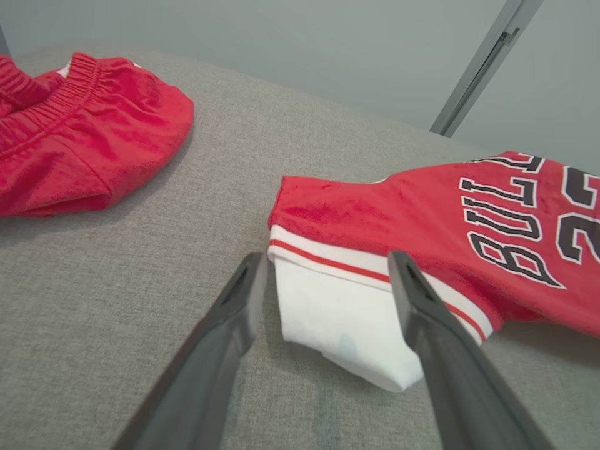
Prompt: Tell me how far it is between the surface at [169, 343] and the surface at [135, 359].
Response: 1.5 centimetres

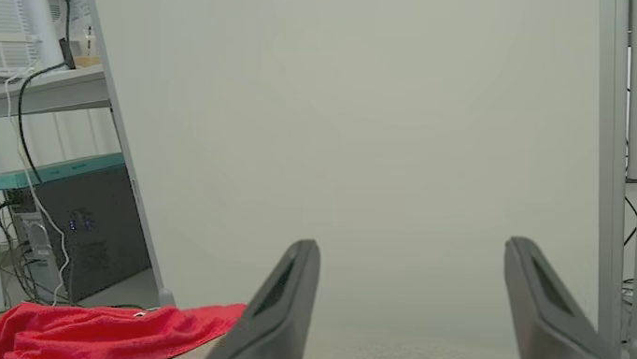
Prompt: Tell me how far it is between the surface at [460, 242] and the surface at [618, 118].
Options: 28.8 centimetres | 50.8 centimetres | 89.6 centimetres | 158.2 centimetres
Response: 28.8 centimetres

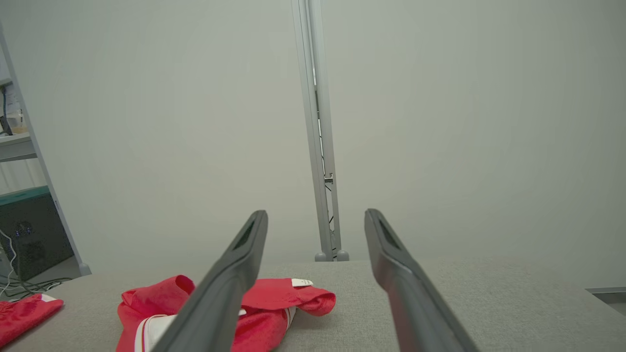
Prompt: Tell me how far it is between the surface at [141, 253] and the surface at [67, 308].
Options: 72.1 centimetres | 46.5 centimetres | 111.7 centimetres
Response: 46.5 centimetres

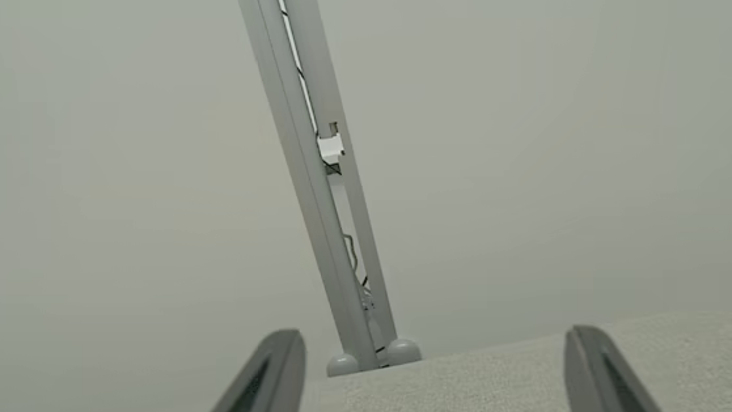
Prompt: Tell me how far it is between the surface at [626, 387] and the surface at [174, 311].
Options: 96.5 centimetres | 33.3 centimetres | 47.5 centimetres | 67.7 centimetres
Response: 67.7 centimetres

